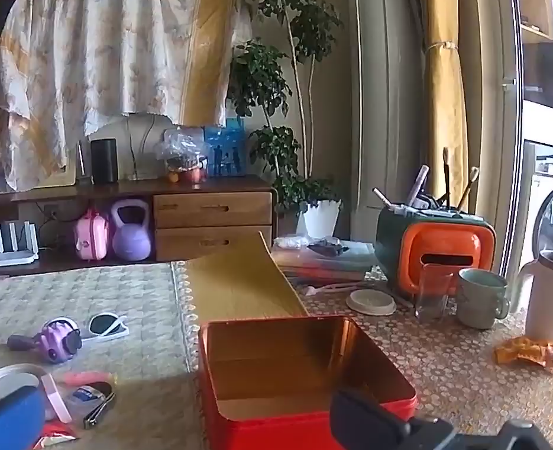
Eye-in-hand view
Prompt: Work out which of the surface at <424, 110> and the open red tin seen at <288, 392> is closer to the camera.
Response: open red tin seen at <288, 392>

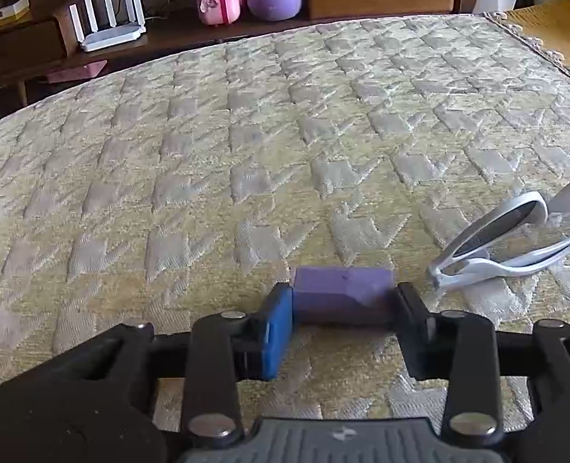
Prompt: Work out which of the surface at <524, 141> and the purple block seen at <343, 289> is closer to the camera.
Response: purple block seen at <343, 289>

